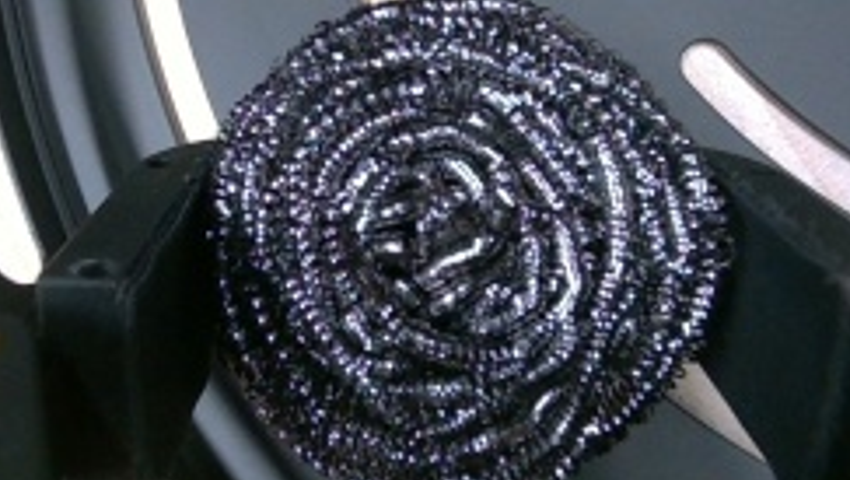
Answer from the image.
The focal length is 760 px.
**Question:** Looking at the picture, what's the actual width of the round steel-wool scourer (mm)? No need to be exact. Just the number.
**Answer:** 53

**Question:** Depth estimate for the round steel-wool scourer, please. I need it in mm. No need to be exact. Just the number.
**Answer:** 76

